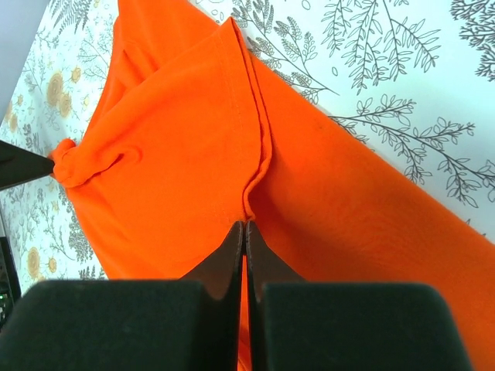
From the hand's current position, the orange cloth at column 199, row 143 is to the left.
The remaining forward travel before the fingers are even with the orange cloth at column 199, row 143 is 2.9in.
